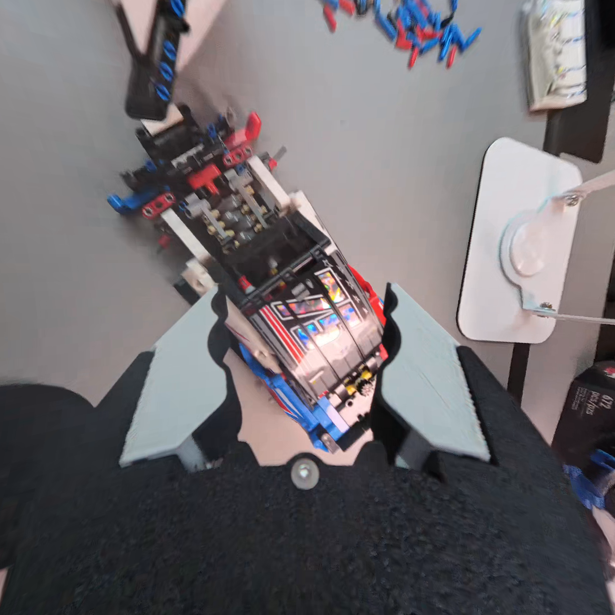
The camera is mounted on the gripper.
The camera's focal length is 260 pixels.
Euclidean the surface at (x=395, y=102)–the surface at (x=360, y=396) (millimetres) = 271
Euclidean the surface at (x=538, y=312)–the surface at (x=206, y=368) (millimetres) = 377
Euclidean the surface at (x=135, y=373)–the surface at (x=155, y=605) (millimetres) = 56
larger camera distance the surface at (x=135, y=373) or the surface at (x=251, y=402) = surface at (x=251, y=402)
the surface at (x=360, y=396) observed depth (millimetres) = 214
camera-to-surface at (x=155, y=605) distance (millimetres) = 37
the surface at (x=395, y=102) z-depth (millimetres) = 243
